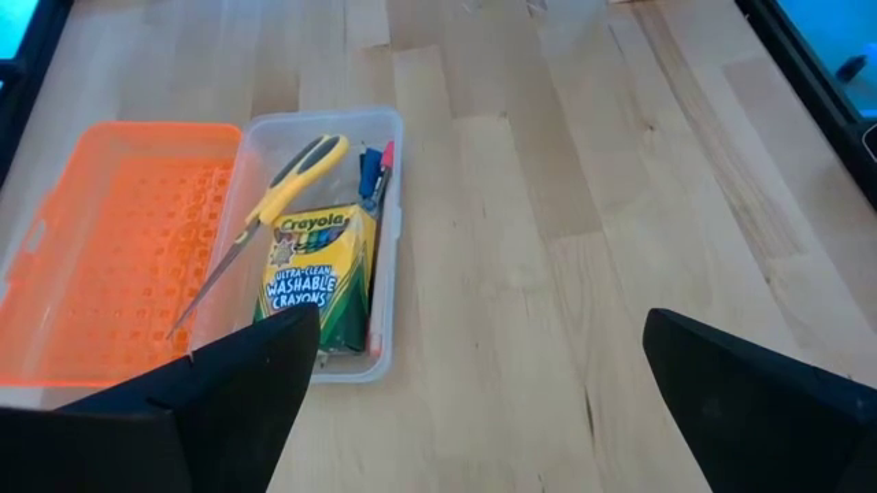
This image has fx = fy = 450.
- What's the horizontal offset of the red-tipped pencil at (385,152) from the tool tip in this view in cm?
- 5.6 centimeters left
- How far away from the viewer does the green-yellow crayon box at (313,275) sit in cm?
- 29.1 centimeters
- How far should you strafe to line up with the yellow-handled scissors at (295,170) in cm?
- 12.6 centimeters left
- If I want the jaws centered on the red-tipped pencil at (385,152) vertically in the wrist view, how far up or down do I go in cm?
- 0.8 centimeters up
- Identify whether the green-yellow crayon box at (313,275) is left or right of the gripper in the image.
- left
- How far in front of the tool tip does the red-tipped pencil at (385,152) sit along the tool axis, ignoring sideways offset in cm?
- 26.5 centimeters
- What's the forward offset of the yellow-handled scissors at (295,170) from the fingertips along the tool axis in cm?
- 25.1 centimeters
